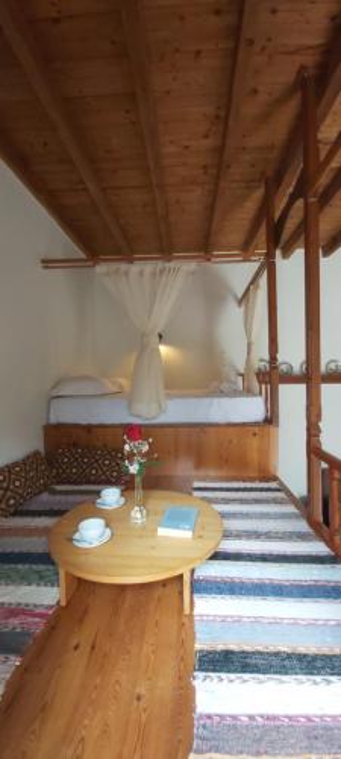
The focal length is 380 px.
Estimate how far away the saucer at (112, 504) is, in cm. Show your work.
Edge pixels: (96, 504), (125, 502)
Real size: about 16.9 cm
Size in pixels = sqrt((125 - 96)^2 + (504 - 502)^2) = 29 px
Distance = focal length * real size / size in pixels = 380 * 16.9 / 29 = 221.4 cm
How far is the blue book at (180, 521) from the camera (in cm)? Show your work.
Edge pixels: (159, 522), (196, 522)
Real size: about 19.4 cm
Size in pixels = 196 - 159 = 37 px
Distance = focal length * real size / size in pixels = 380 * 19.4 / 37 = 199.2 cm
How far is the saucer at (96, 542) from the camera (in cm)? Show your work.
Edge pixels: (72, 543), (111, 535)
Real size: about 18.5 cm
Size in pixels = sqrt((111 - 72)^2 + (543 - 535)^2) = 40 px
Distance = focal length * real size / size in pixels = 380 * 18.5 / 40 = 175.8 cm
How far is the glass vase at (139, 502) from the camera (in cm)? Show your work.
Edge pixels: (138, 473), (138, 524)
Real size: about 27.5 cm
Size in pixels = 524 - 473 = 51 px
Distance = focal length * real size / size in pixels = 380 * 27.5 / 51 = 204.9 cm
